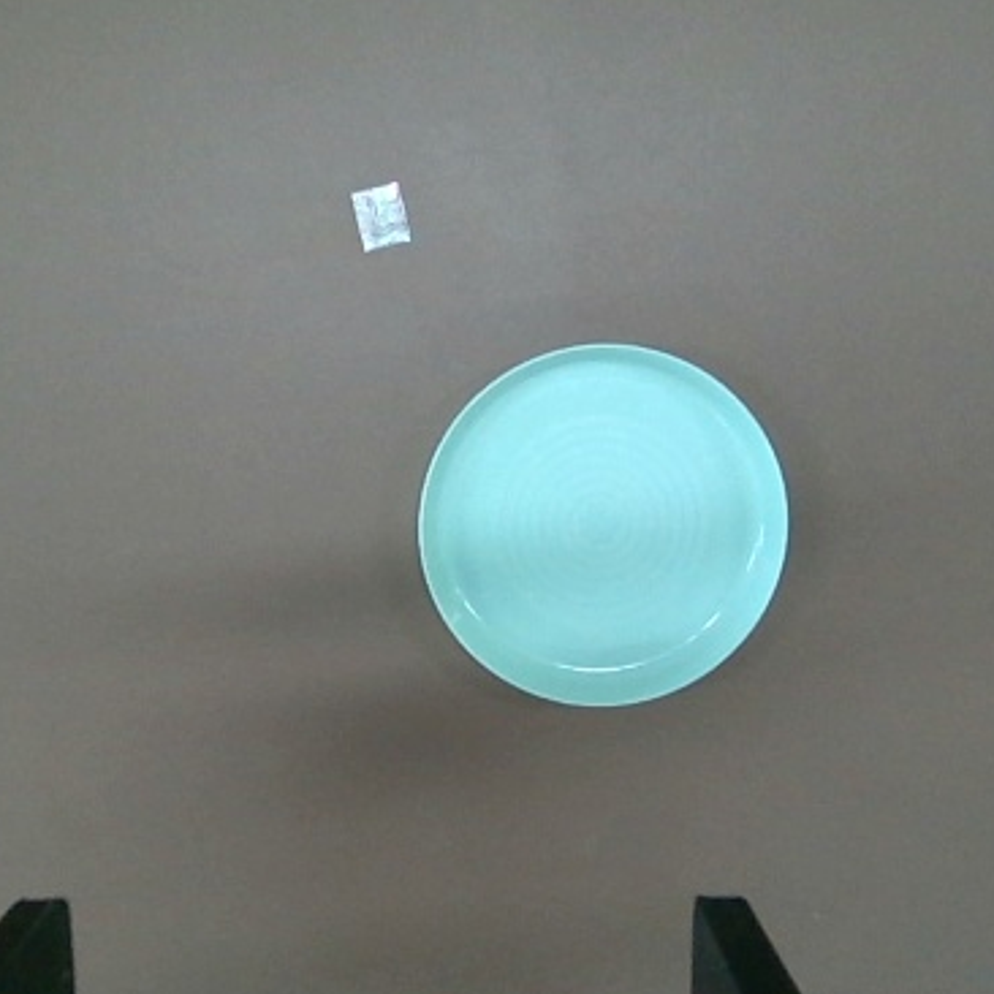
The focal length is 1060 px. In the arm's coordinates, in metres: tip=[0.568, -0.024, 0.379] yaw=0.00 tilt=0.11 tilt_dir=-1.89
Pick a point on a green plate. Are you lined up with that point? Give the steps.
Green plate: at (604, 525)
Spot straight below the gripper: (456, 503)
Error right in the picture ≈ 0.075 m
Error up in the picture ≈ -0.013 m
Picture right, in the arm's axes = (cos(yaw), sin(yaw)) = (cos(0.00), sin(0.00)) = (1.000, 0.000)
Picture up, in the arm's axes = (-sin(yaw), cos(yaw)) = (0.000, 1.000)
Move = error right × picture right + error up × picture up = 0.075 × (1.000, 0.000) + (-0.013) × (0.000, 1.000) = (0.075, -0.013) m
Goal = tip + move = (0.568, -0.024) + (0.075, -0.013) = (0.643, -0.037) m
Length of the move = √(0.075² + (-0.013)²) = 0.076 m
Lined up (within 0.02 m)? 0.076 ≥ 0.02, so no
